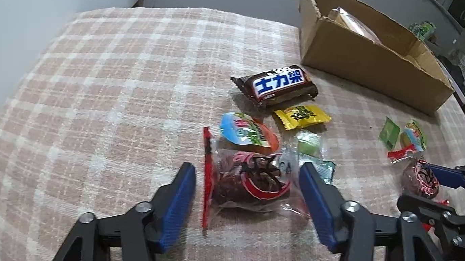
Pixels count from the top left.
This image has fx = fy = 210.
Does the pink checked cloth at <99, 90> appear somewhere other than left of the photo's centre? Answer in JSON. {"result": "no"}
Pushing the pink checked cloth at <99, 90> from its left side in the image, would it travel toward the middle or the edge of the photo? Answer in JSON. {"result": "the middle"}
